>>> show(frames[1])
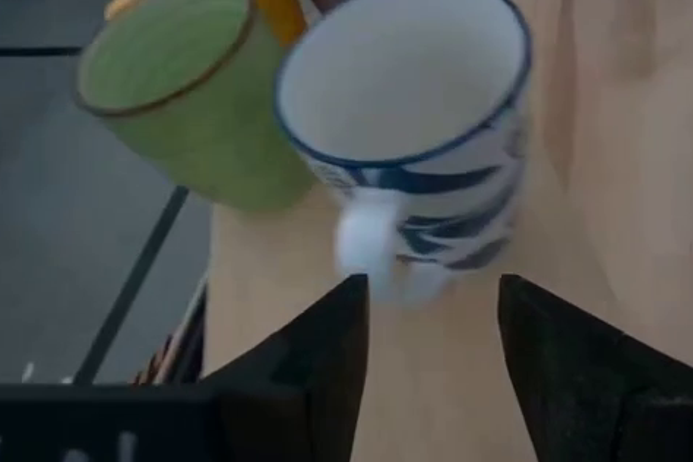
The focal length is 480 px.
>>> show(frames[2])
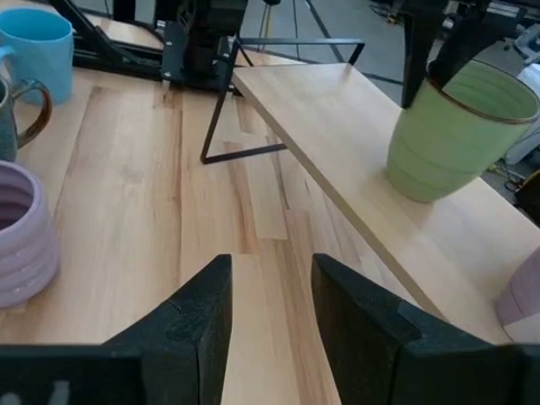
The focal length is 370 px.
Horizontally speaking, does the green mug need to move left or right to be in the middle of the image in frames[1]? right
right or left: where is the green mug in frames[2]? right
